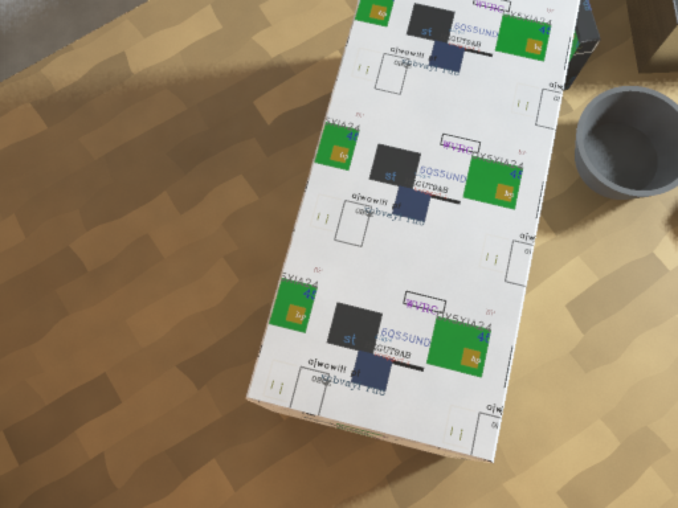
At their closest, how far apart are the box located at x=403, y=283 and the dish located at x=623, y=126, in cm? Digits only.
2.8
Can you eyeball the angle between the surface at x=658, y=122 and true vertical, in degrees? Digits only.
16
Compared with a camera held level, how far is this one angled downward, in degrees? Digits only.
75
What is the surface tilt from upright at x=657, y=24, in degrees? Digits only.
0
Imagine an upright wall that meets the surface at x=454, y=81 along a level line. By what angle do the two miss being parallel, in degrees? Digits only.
90
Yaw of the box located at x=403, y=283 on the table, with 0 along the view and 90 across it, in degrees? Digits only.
15
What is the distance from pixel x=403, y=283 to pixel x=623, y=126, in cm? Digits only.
21.0
